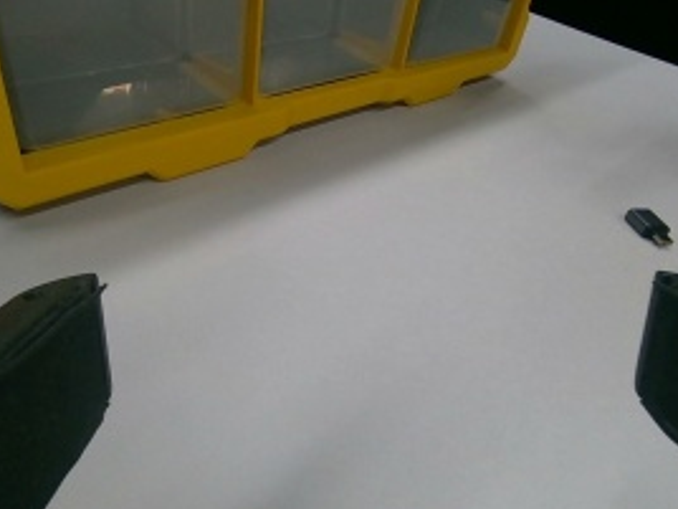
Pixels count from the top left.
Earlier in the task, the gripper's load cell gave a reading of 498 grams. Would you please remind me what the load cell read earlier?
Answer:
The load cell read 498 grams.
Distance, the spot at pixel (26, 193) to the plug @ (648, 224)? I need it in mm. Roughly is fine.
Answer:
approx 303mm
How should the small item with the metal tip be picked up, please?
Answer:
Gently, by its body, avoiding the metal tip.
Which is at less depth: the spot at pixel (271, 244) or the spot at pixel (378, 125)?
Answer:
Pretty sure it's the spot at pixel (271, 244).
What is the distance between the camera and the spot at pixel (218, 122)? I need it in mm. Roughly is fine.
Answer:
I'd say 271mm.
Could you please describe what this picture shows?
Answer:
A gripper's two dark fingers are open over a white surface, with a yellow-framed container with clear panels at the upper left and a small dark connector at the right.
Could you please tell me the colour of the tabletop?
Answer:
White or pale grey.
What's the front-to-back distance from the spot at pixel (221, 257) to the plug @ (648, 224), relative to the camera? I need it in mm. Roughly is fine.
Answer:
By about 66mm.
